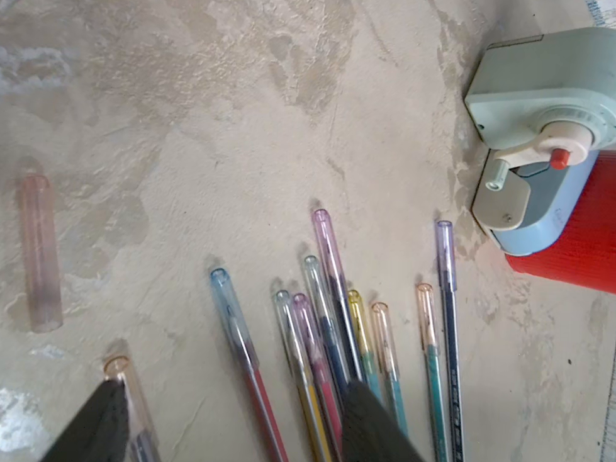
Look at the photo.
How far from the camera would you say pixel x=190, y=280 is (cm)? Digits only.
17.7
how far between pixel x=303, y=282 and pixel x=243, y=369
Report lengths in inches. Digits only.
2.0
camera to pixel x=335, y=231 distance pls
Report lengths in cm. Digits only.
24.0
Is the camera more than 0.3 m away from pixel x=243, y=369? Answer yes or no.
No
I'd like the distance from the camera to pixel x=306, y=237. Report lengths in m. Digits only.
0.224
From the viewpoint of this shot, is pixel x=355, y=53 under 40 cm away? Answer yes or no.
Yes
